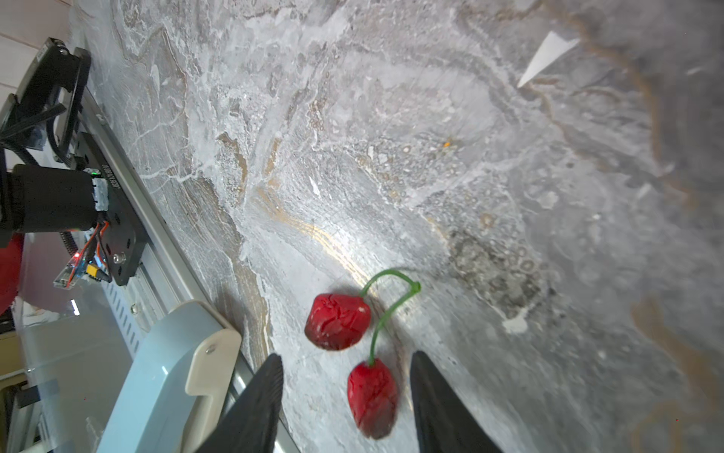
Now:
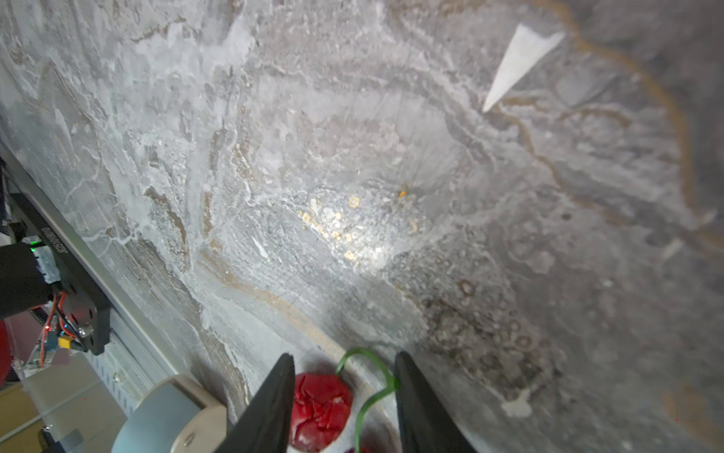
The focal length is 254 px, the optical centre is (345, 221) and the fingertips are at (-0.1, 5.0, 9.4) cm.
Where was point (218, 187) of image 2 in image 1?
[288, 134]
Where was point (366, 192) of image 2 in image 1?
[417, 142]
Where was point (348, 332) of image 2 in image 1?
[379, 260]
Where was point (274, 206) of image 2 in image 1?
[335, 151]
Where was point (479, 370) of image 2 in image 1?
[487, 292]
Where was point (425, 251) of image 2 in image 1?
[457, 190]
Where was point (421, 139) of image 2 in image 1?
[468, 104]
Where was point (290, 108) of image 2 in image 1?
[368, 76]
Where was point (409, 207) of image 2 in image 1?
[450, 154]
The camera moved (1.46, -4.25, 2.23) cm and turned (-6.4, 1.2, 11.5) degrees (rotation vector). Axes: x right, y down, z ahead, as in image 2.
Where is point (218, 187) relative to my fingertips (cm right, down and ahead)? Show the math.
In image 1: (288, 134)
Lens distortion: small
With the camera's turn undone = (288, 134) rotated by (6.4, -1.2, -11.5) degrees = (260, 115)
Shift in y = 115 - 187 = -72 px
Pixels from centre = 115 - 221 = -106 px
Depth = (focal length · move down - pixels from centre · move ahead) / shift = (254 · (-4.25) - (-106) · 2.23) / (-72) = (-1079.5 - (-236.38)) / (-72) = -843.12 / (-72) = 11.7 cm
Right of the camera = (x - centre x) · depth / focal length = (218 - 345) · 11.7 / 254 = -5.8 cm
Down from the camera = (y - centre y) · depth / focal length = (187 - 221) · 11.7 / 254 = -1.6 cm
From the fingertips = (right, down, depth) - fingertips = (-5.8, -1.6, 11.7) - (-0.1, 5.0, 9.4) = (-5.7, -6.6, 2.3) cm
If I closed now, would that point be between the fingertips? no
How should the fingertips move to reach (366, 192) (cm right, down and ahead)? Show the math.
In image 1: (417, 142)
Lens distortion: small
With the camera's turn undone = (417, 142) rotated by (6.4, -1.2, -11.5) degrees = (394, 97)
Shift in y = 97 - 192 = -95 px
Pixels from centre = 97 - 221 = -124 px
Depth = (focal length · move down - pixels from centre · move ahead) / shift = (254 · (-4.25) - (-124) · 2.23) / (-95) = (-1079.5 - (-276.52)) / (-95) = -802.98 / (-95) = 8.5 cm
Right of the camera = (x - centre x) · depth / focal length = (366 - 345) · 8.5 / 254 = 0.7 cm
Down from the camera = (y - centre y) · depth / focal length = (192 - 221) · 8.5 / 254 = -1.0 cm
From the fingertips = (right, down, depth) - fingertips = (0.7, -1.0, 8.5) - (-0.1, 5.0, 9.4) = (0.8, -6.0, -0.9) cm
If I closed now, would that point be between the fingertips? no
